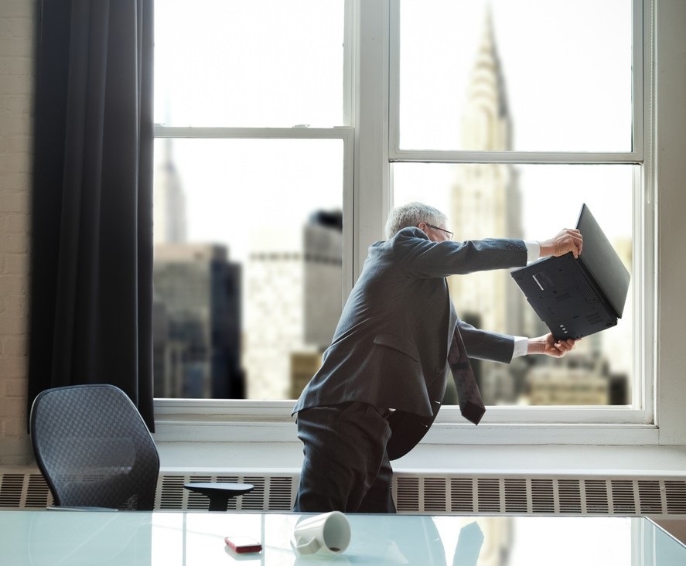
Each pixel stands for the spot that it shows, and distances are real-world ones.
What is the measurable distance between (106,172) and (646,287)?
2.24m

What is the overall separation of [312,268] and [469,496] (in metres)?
1.13

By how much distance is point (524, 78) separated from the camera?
311 centimetres

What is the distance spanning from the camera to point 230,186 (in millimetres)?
3119

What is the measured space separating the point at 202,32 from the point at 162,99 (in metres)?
0.34

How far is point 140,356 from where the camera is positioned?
287 cm

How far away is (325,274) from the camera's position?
122 inches

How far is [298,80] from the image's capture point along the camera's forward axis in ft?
10.3

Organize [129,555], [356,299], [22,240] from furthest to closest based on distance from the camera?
[22,240] > [356,299] > [129,555]

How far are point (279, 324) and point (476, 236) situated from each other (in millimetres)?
920

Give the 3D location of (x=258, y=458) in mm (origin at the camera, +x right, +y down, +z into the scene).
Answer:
(-322, 673, 2775)

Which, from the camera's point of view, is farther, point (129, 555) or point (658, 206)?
point (658, 206)

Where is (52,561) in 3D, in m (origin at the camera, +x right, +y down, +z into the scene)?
(-0.56, 0.54, 1.40)

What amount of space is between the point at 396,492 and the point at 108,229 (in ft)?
4.88

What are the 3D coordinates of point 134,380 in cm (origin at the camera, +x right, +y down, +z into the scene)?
(-80, 38, 280)

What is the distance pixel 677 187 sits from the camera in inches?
117

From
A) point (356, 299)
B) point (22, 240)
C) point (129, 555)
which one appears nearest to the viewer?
point (129, 555)

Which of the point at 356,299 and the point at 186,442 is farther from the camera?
the point at 186,442

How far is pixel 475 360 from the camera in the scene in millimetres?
3158

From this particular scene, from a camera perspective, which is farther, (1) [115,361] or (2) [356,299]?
(1) [115,361]

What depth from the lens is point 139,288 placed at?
2.88 meters

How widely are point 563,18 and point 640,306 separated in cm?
127

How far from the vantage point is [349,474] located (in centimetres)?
213
